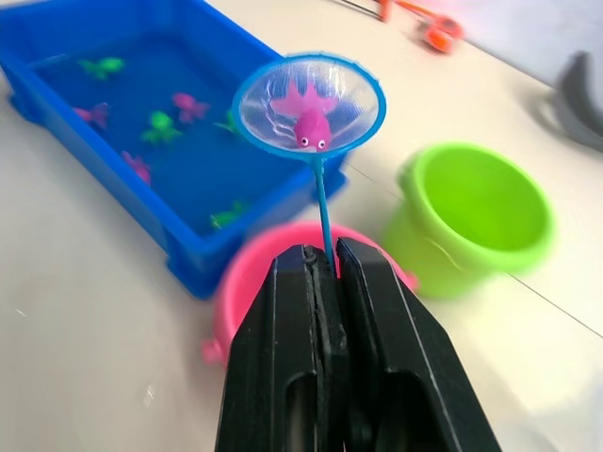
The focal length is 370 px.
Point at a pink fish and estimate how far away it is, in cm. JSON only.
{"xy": [191, 108], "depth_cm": 38.4}
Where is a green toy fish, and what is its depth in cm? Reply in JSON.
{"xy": [107, 66], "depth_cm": 37.6}
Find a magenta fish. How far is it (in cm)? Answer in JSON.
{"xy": [311, 108], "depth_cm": 18.0}
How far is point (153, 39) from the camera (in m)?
0.394
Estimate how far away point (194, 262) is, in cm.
25.0
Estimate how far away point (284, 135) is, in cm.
18.0
